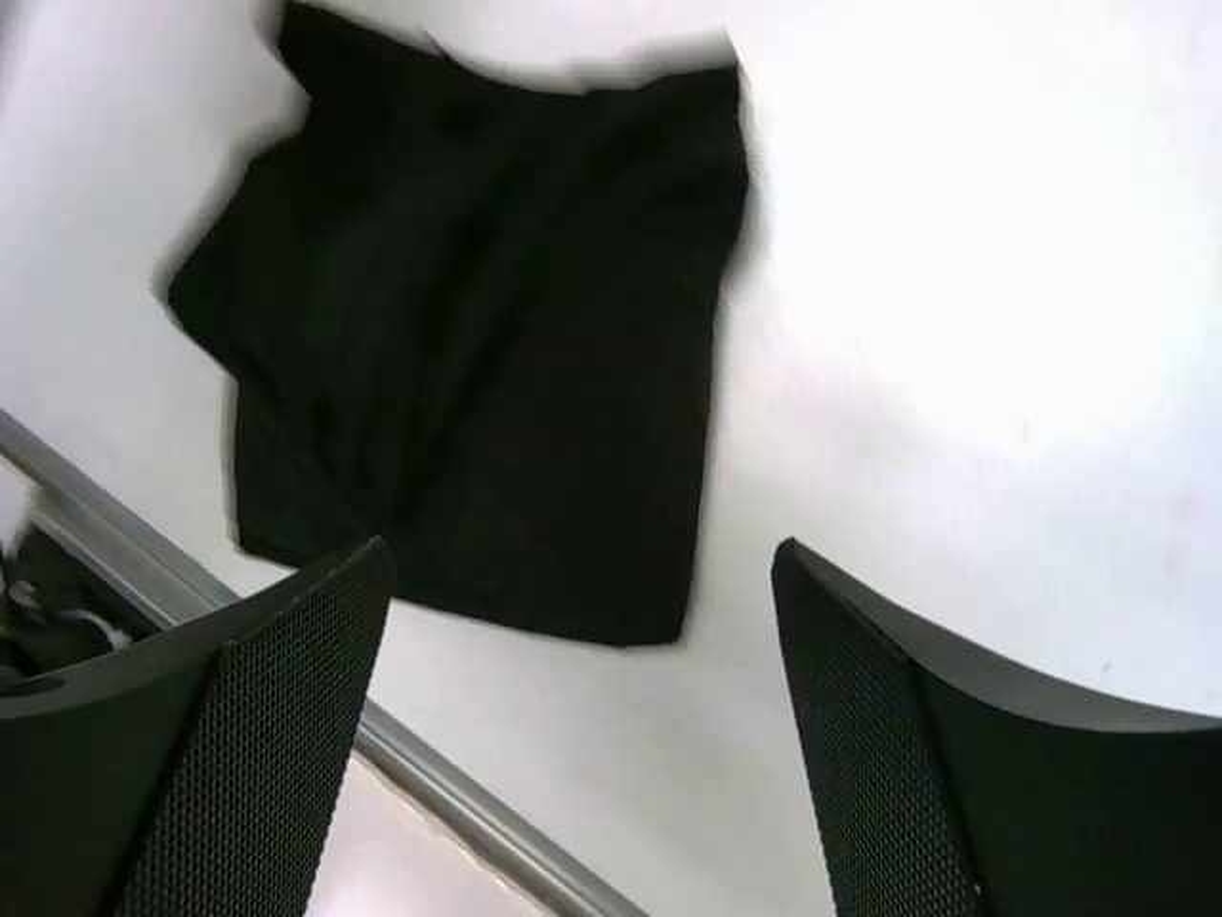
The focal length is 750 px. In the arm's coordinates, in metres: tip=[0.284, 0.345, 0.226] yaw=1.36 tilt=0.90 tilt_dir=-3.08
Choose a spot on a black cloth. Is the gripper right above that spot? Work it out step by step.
Black cloth: at (451, 291)
Where the gripper would land: (739, 493)
Gap right in the picture ≈ -0.139 m
Gap up in the picture ≈ 0.095 m
Picture right, in the arm's axes = (cos(yaw), sin(yaw)) = (cos(1.36), sin(1.36)) = (0.209, 0.978)
Picture up, in the arm's axes = (-sin(yaw), cos(yaw)) = (-0.978, 0.209)
Move = gap right · picture right + gap up · picture up = -0.139 · (0.209, 0.978) + 0.095 · (-0.978, 0.209) = (-0.122, -0.116) m
New position = tip + move = (0.284, 0.345) + (-0.122, -0.116) = (0.162, 0.229) m
Length of the move = √((-0.122)² + (-0.116)²) = 0.168 m
Lined up (within 0.02 m)? 0.168 ≥ 0.02, so no
